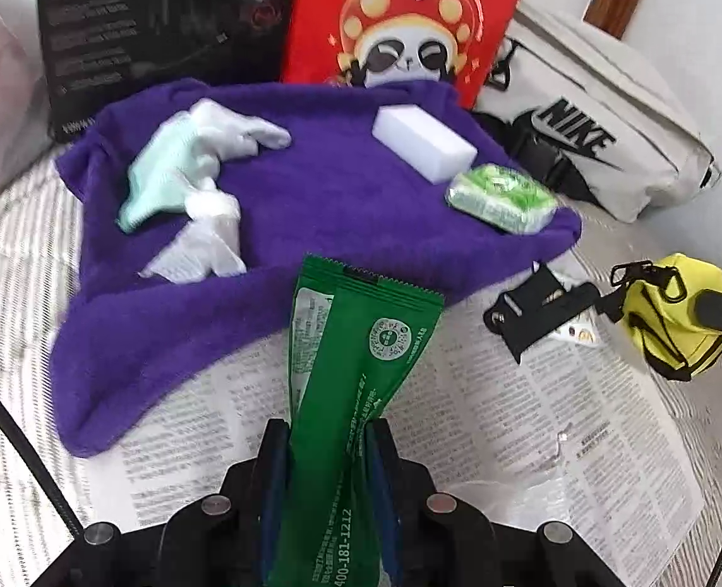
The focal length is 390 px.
depth order the spot at column 386, row 400 vs the spot at column 520, row 194 - farther ... spot at column 520, row 194
camera-to-spot at column 108, row 271 distance (inches) ... 5.9
depth order the spot at column 151, row 433 vs the spot at column 295, row 146 - farther ... spot at column 295, row 146
